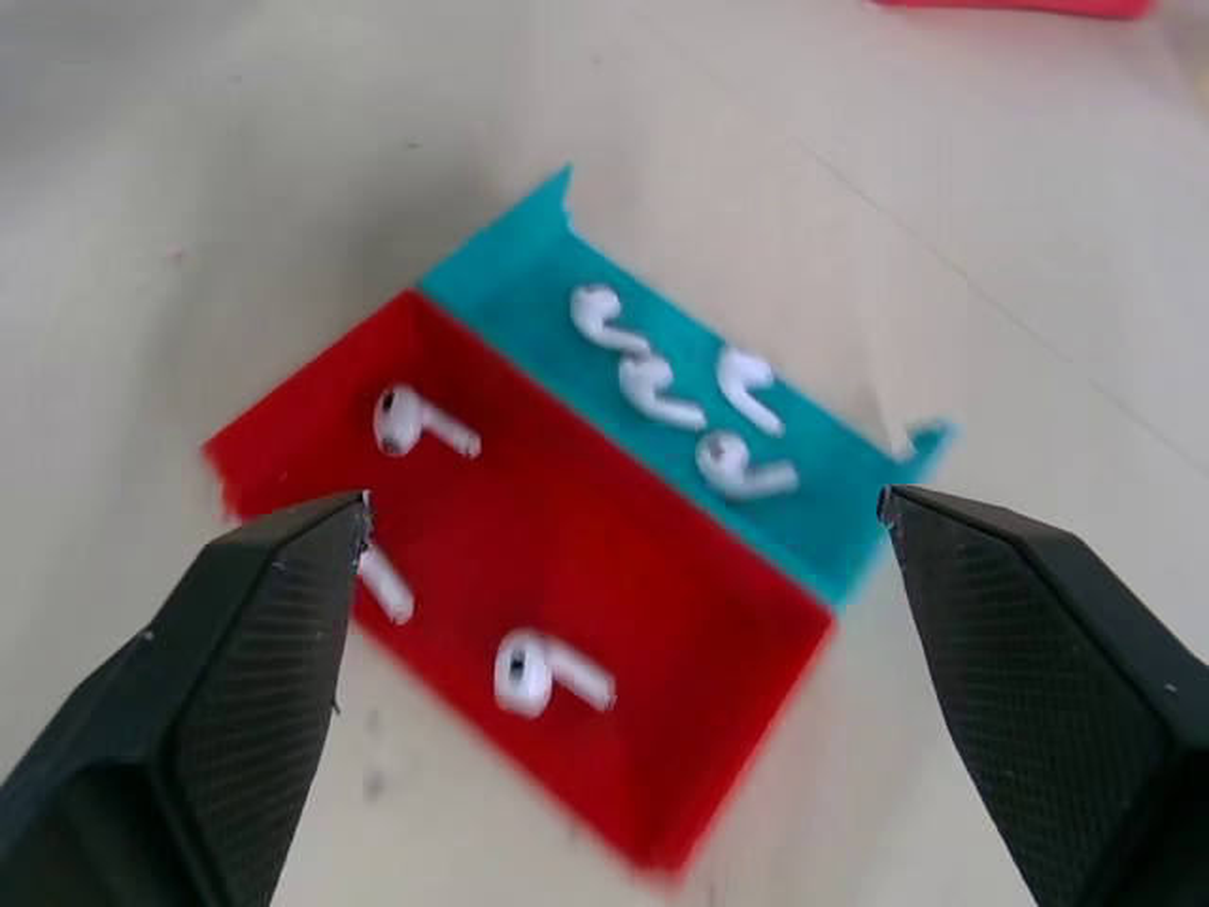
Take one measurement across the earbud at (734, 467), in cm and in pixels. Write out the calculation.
Physical span ≈ 2.9 cm
Edge pixels: (698, 448), (781, 492)
Span in pixels = √((781 - 698)² + (492 - 448)²) = 94 px
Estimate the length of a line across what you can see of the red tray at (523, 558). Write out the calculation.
Physical span ≈ 15.4 cm
Edge pixels: (303, 370), (750, 753)
Span in pixels = √((750 - 303)² + (753 - 370)²) = 589 px
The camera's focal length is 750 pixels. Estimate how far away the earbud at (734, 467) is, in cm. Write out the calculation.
Depth = focal length × physical span / span in pixels = 750 × 2.9 / 94 = 23.1 cm
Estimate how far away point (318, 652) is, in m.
0.083
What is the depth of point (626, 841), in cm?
18.1
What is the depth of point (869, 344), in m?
0.287
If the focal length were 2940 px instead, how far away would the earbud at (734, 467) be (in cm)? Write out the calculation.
Depth = focal length × physical span / span in pixels = 2940 × 2.9 / 94 = 90.7 cm
